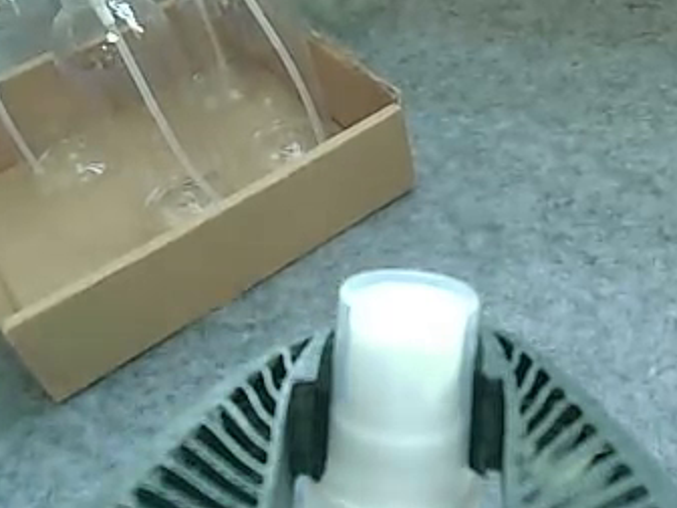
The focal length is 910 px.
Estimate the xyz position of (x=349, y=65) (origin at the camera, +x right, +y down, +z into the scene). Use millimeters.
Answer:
(4, -74, 353)

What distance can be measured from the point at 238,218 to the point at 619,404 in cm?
13.7

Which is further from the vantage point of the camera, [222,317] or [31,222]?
[31,222]

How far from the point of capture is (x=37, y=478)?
30.2 cm

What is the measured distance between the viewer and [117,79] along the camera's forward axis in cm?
31.9

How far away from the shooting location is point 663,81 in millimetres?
365

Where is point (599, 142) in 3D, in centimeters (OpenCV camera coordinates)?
(10.3, -4.4, 34.9)

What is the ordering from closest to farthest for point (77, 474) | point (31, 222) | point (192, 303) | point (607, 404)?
1. point (607, 404)
2. point (77, 474)
3. point (192, 303)
4. point (31, 222)

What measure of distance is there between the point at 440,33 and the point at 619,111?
0.350 feet

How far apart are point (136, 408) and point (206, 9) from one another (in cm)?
14.1

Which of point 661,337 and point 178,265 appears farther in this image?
point 178,265

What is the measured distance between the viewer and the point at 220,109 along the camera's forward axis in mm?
413

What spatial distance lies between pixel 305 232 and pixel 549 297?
0.091 meters

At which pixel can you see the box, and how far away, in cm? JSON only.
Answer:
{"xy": [226, 261], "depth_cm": 32.1}

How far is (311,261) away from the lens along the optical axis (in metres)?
0.340

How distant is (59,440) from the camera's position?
0.311 m

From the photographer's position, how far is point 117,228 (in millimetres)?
376

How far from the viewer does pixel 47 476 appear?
0.302 m
